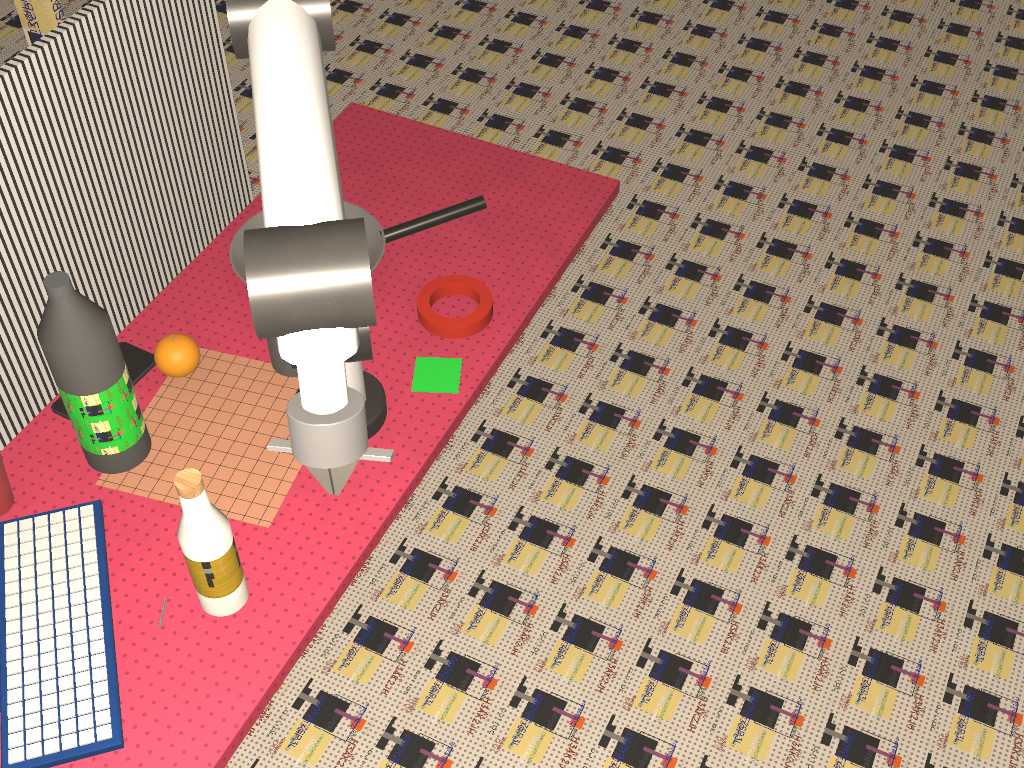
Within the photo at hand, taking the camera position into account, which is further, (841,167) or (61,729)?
(841,167)

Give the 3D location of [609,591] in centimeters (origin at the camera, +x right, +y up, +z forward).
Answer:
(19.7, -41.9, 246.9)

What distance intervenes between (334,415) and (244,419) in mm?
610

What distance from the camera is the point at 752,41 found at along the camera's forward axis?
3.866 meters

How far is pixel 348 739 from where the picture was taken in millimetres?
2251

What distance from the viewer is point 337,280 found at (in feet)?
3.419

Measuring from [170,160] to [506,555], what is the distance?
1.023 meters

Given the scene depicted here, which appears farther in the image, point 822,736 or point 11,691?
point 822,736

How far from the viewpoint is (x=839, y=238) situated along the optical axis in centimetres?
321.4

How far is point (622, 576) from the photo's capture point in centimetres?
249.4

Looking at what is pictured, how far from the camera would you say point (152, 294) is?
2.357 metres

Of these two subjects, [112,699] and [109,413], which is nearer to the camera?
[112,699]

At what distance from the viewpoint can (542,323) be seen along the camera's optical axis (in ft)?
9.834

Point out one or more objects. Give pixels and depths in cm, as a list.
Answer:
- keyboard (57, 640): 145.1 cm
- tile (437, 375): 176.4 cm

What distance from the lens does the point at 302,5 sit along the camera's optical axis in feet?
4.099

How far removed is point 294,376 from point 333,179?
0.677 m

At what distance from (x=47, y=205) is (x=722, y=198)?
1.887m

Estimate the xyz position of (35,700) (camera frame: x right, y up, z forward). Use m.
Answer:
(-0.544, -0.361, 1.397)
